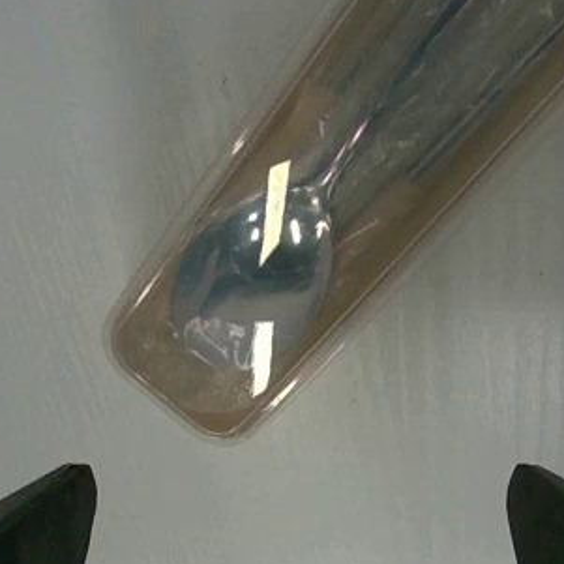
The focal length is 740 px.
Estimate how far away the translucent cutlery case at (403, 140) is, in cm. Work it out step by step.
True size ≈ 4.8 cm
Endpoints: (307, 54), (463, 194)
Size in pixels = √((463 − 307)² + (194 − 54)²) = 210 px
Distance = focal length × true size ÷ size in pixels = 740 × 4.8 ÷ 210 = 16.9 cm
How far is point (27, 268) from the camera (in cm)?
22.0
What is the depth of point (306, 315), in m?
0.182
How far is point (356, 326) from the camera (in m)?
0.202
